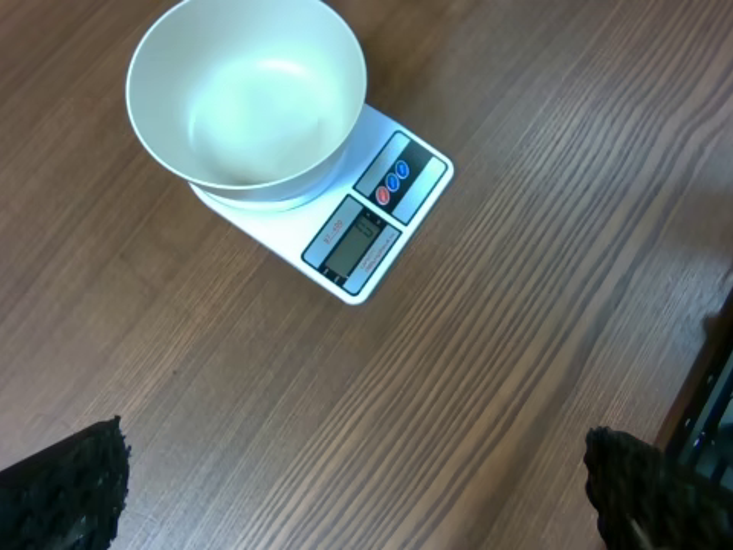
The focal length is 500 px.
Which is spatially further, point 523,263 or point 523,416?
point 523,263

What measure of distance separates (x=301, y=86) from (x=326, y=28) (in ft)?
0.178

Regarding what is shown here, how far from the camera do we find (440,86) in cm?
46.1

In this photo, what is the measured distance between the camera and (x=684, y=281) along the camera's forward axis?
0.419 metres

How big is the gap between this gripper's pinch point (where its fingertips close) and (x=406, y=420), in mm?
304

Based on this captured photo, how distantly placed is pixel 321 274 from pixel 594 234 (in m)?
0.239

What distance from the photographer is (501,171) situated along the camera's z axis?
44.1cm

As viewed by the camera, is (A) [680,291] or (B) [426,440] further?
(A) [680,291]

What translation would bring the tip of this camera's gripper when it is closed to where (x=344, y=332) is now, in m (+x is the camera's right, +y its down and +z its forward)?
(-0.017, 0.012, 0.307)

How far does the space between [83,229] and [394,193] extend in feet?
0.875

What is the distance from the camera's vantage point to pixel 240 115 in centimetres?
40.6

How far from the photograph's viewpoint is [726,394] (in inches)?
15.20

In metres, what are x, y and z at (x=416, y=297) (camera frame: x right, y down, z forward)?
(0.041, 0.018, 0.411)

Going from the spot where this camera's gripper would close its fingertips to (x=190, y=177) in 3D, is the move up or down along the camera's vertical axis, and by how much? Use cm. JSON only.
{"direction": "up", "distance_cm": 9.6}

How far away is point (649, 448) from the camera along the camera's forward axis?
8.3 centimetres

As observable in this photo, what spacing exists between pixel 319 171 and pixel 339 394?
172mm

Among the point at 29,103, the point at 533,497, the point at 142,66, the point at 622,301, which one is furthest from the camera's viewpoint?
the point at 29,103

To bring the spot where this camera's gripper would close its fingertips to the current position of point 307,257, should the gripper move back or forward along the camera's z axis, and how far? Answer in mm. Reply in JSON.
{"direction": "forward", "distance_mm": 299}

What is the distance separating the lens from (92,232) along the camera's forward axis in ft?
1.377

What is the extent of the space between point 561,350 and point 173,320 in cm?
31.7

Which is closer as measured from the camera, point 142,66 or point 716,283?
point 142,66

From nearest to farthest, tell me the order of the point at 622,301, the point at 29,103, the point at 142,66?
the point at 142,66 < the point at 622,301 < the point at 29,103

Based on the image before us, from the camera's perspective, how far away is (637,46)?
0.477m

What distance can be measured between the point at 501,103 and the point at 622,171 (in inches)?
4.93

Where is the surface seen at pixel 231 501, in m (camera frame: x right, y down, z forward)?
(-0.101, 0.170, 0.369)

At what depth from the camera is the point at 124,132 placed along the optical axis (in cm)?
44.4

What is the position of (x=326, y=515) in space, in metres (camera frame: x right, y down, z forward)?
(-0.030, 0.180, 0.368)
